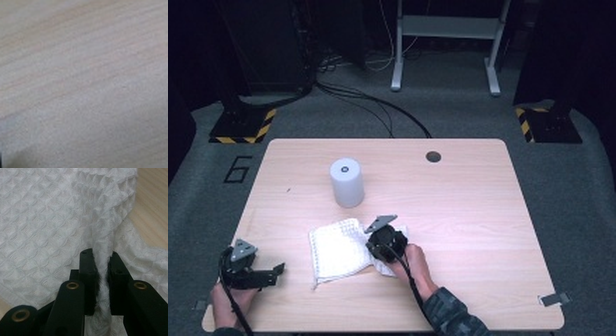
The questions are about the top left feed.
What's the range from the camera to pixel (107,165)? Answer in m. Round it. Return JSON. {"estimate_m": 0.10}
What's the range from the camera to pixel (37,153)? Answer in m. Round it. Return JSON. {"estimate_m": 0.10}
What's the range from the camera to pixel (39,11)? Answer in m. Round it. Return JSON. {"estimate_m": 0.13}
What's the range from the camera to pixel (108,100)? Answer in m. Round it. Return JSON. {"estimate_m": 0.11}
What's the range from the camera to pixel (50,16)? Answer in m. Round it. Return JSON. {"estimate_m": 0.13}
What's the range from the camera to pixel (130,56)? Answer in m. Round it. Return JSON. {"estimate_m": 0.12}
